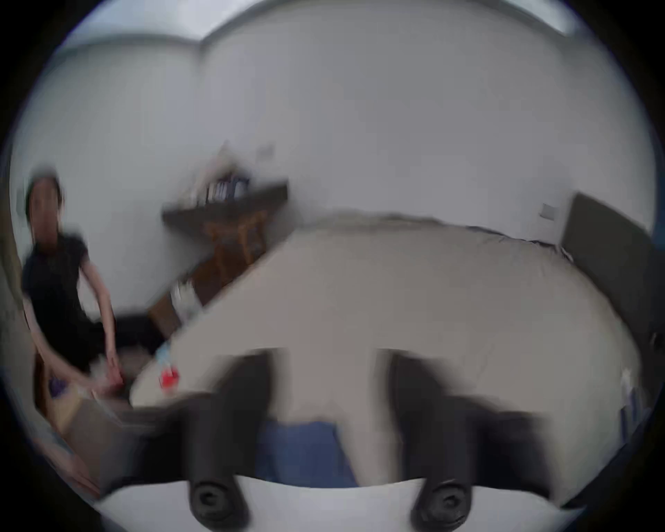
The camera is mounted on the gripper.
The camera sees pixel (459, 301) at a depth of 55 cm.
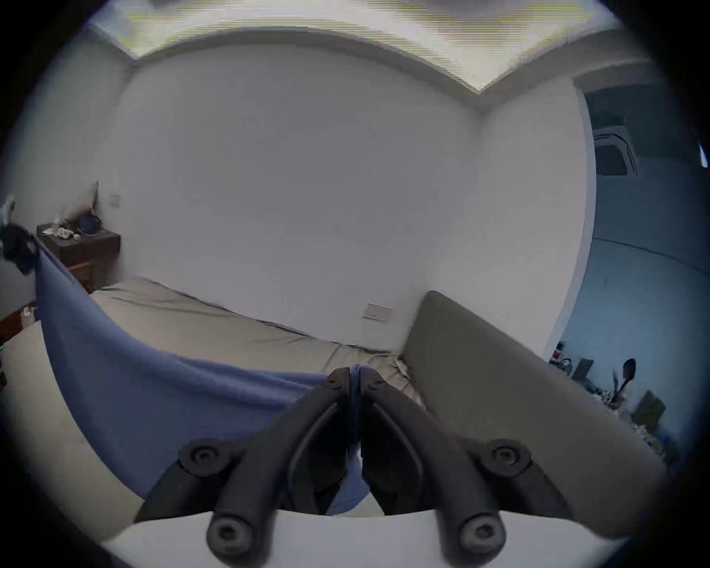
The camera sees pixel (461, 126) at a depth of 103 cm.
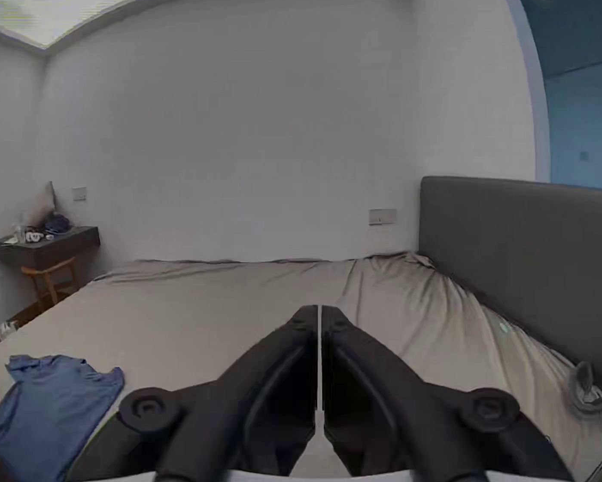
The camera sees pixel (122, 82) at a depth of 117 cm.
